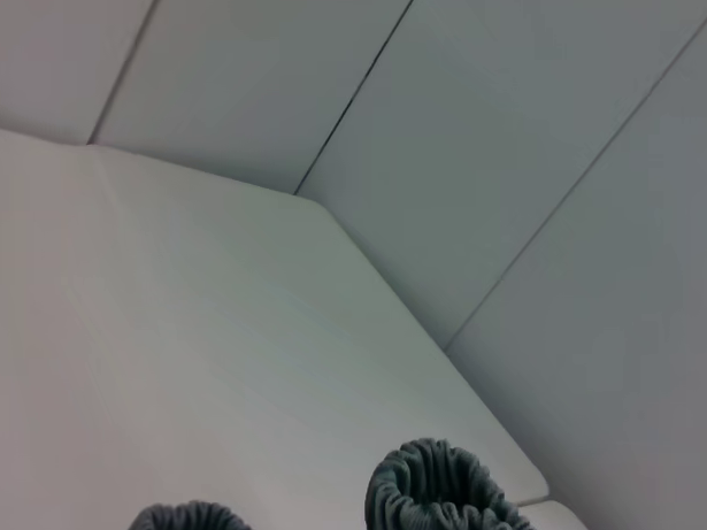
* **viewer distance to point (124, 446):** 51.9 centimeters
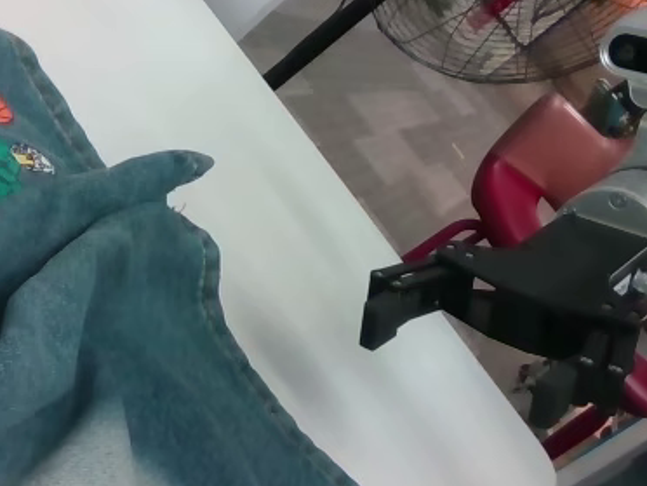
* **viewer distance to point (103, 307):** 36.1 centimeters
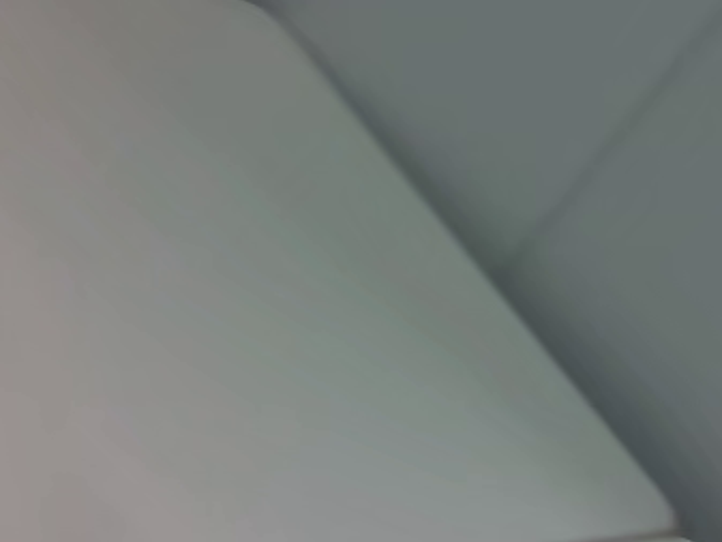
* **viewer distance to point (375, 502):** 62.8 centimeters
